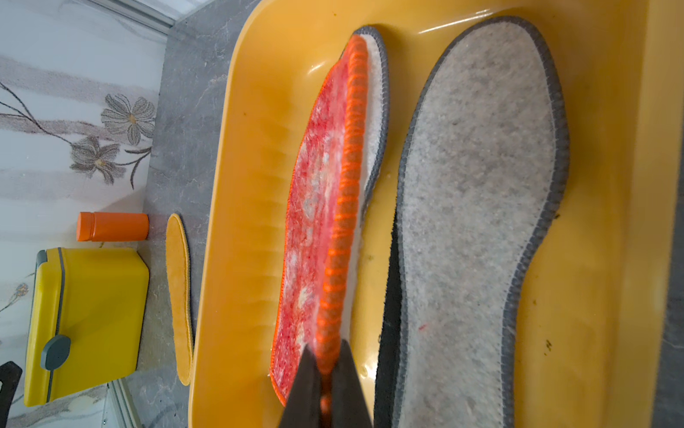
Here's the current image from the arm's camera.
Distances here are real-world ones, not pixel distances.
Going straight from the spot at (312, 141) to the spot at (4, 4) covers sixty-six centimetres.
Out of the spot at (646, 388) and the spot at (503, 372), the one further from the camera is the spot at (503, 372).
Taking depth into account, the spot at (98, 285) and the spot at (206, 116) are thirty-four centimetres apart.
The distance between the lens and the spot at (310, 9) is nineteen centimetres.
